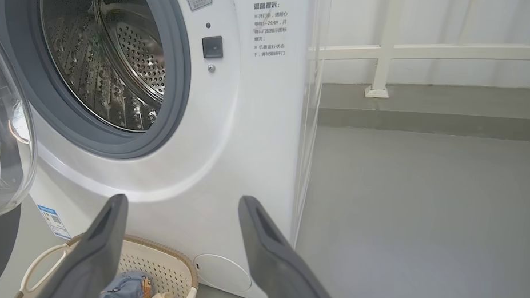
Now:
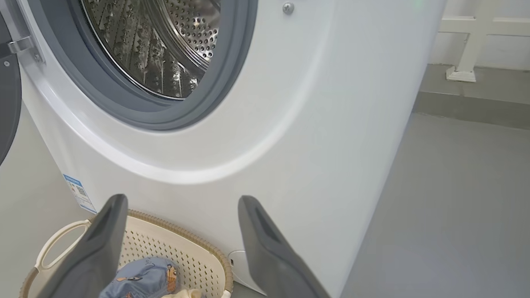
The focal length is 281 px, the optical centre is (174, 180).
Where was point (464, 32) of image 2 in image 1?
[374, 58]
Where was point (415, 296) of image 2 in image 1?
[350, 278]
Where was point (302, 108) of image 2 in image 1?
[230, 137]
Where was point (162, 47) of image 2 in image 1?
[122, 85]
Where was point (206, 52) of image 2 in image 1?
[161, 88]
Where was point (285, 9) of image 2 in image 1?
[209, 69]
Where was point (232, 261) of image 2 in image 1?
[197, 265]
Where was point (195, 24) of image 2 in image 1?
[150, 64]
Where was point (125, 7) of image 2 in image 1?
[87, 53]
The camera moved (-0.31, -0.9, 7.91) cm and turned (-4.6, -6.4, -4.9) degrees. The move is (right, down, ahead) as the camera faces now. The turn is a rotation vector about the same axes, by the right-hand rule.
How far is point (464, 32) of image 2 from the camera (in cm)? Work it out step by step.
Same point in image 1: (374, 58)
Lens distortion: too large to triangulate
Depth by eye ≈ 77.8 cm
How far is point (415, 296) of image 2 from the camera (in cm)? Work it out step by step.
Same point in image 1: (350, 278)
Lens distortion: too large to triangulate
Depth by eye ≈ 45.5 cm
